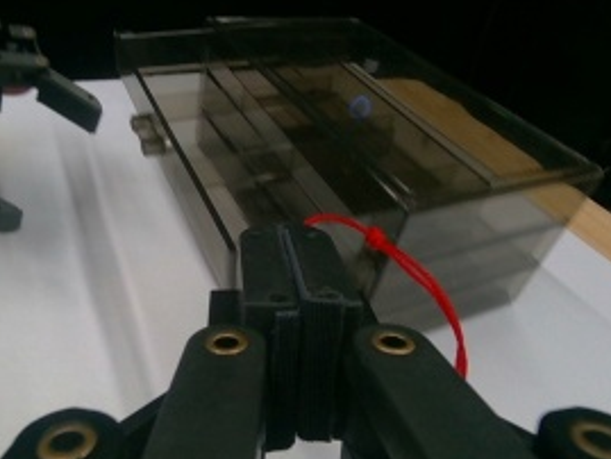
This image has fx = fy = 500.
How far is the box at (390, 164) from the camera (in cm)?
26.0
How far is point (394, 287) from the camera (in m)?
0.24
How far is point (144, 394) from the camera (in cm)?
24.0
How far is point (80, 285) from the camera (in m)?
0.29
